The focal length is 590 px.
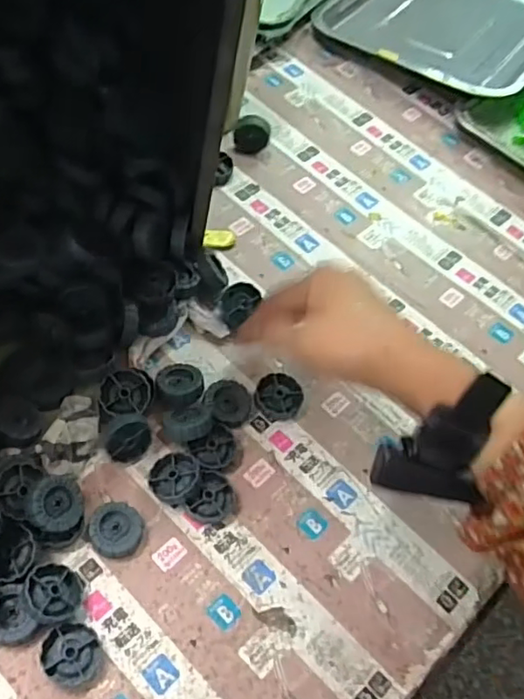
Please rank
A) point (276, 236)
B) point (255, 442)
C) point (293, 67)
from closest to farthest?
point (255, 442) → point (276, 236) → point (293, 67)

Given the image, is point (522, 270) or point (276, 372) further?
point (522, 270)

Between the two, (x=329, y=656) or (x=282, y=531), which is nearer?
(x=329, y=656)

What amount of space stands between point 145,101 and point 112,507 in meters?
0.321

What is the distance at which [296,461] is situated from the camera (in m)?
0.472

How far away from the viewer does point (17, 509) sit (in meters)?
0.377

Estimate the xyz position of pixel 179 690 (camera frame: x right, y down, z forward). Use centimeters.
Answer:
(-5.4, 22.5, 36.0)

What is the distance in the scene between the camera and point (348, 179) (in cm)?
67.0

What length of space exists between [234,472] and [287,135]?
39.8 cm

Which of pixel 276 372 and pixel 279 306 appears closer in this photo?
pixel 279 306

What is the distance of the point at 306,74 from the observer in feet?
2.466

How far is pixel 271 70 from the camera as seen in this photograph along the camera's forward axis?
0.744 meters

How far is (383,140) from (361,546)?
460 millimetres

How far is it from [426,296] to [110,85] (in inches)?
13.14

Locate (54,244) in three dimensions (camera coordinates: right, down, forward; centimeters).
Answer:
(-15.5, -7.5, 43.6)

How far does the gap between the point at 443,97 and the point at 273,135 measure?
0.215 m

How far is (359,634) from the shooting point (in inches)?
15.98

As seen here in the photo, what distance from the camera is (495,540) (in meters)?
0.354

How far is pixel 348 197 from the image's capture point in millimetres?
657

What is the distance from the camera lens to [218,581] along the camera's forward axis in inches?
15.96

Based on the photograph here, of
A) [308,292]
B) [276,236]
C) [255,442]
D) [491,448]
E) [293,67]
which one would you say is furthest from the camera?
[293,67]

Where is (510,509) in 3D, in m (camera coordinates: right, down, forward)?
(0.136, 0.092, 0.345)

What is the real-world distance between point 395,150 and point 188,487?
46.7cm
